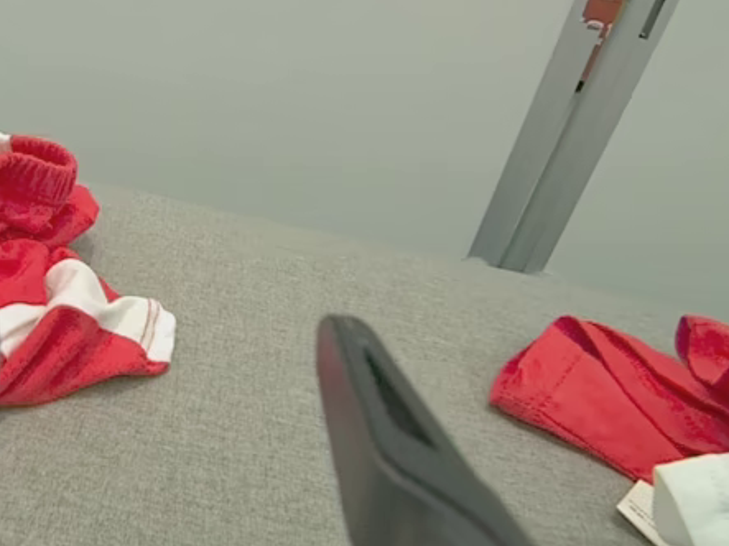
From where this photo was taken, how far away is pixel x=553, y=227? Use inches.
About 32.2 inches.

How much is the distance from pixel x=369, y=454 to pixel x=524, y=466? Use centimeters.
About 24.9 centimeters.

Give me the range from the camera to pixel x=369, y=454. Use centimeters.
About 8.5 centimeters.

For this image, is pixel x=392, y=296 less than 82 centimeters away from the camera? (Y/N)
Y.

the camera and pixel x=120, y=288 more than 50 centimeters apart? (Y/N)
N.

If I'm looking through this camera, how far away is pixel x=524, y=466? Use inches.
About 12.7 inches.

